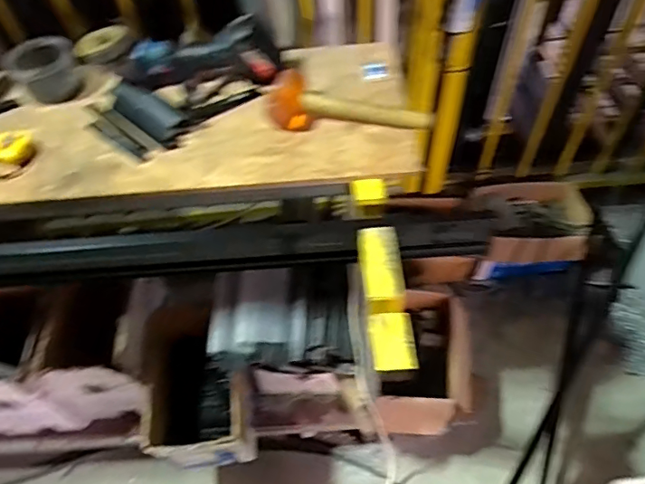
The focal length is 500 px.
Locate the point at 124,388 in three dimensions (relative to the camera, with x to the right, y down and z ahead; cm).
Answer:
(-49.3, 36.5, 125.5)

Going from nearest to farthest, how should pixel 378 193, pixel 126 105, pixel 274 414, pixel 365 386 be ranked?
1. pixel 378 193
2. pixel 126 105
3. pixel 365 386
4. pixel 274 414

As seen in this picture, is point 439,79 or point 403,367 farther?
point 439,79

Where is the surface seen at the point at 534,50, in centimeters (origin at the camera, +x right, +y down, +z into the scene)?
(90.0, -81.5, 213.4)

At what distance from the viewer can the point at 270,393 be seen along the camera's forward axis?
1.35 meters

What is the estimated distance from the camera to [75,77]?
1.03 metres

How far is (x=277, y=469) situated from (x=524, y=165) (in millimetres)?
1261

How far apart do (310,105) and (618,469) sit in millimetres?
1318

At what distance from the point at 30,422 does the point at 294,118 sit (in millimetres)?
1095

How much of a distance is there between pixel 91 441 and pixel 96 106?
988mm

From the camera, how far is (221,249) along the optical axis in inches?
38.13

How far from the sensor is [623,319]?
1.62 metres

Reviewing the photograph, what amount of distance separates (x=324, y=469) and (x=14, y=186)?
1.07 meters

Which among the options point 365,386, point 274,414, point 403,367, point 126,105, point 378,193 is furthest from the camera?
point 274,414

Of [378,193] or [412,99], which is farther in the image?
[412,99]

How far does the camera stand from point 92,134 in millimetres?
907

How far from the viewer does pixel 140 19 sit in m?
1.19

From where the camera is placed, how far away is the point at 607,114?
2.00 metres

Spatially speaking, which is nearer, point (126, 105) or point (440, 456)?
point (126, 105)

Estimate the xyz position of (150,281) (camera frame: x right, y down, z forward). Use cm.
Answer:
(-44.0, 10.2, 129.4)

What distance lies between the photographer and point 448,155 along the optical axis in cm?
163.4

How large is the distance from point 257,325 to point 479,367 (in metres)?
0.86

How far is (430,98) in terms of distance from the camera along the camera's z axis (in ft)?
4.75
